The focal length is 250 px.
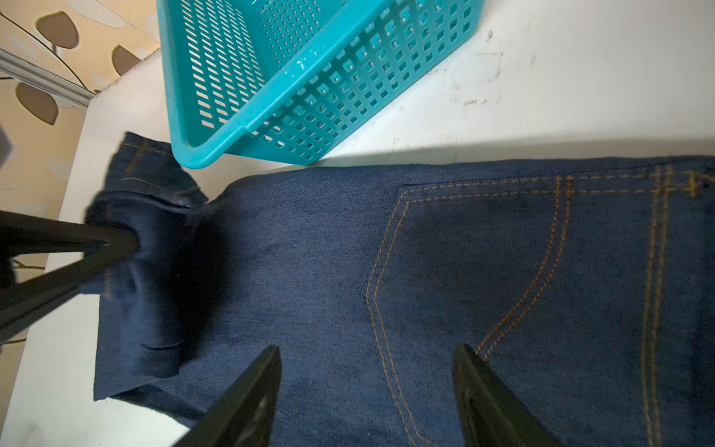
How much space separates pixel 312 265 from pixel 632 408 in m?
0.189

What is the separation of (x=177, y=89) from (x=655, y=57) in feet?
1.032

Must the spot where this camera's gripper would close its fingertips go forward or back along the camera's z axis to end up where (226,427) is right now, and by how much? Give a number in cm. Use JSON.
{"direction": "back", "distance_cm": 3.5}

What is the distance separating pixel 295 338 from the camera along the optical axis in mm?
193

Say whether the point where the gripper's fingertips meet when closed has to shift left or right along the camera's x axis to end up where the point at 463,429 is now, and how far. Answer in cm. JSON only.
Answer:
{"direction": "right", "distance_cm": 3.4}

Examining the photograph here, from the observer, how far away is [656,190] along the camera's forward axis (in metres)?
0.111

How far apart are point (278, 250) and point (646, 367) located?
0.225m

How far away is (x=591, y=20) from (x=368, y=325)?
243 mm

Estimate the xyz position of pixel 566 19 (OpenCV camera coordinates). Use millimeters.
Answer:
(141, -129, 174)

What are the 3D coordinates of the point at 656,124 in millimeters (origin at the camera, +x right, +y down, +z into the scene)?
(165, -49, 141)

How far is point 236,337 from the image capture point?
0.719 feet

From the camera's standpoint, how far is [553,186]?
13.4cm

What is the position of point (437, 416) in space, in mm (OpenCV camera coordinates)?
(42, 107, 144)

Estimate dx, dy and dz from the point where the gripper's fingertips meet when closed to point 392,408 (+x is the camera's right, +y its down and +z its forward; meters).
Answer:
(0.018, 0.059, 0.059)

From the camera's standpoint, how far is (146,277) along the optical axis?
0.653ft

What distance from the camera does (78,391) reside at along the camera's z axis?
13.54 inches

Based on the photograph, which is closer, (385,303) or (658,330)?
(658,330)

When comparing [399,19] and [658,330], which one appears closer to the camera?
[658,330]

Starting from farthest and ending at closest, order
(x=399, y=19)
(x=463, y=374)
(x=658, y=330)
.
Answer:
(x=399, y=19) → (x=658, y=330) → (x=463, y=374)

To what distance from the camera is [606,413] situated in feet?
0.385

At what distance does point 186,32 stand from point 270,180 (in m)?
0.147

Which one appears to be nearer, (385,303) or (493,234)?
(493,234)

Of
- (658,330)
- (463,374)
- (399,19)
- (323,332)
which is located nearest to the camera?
(463,374)

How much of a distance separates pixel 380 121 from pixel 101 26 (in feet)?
2.133

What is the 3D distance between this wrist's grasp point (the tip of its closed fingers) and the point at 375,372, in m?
0.080

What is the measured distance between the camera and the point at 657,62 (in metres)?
0.148

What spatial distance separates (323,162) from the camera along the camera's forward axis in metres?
0.237
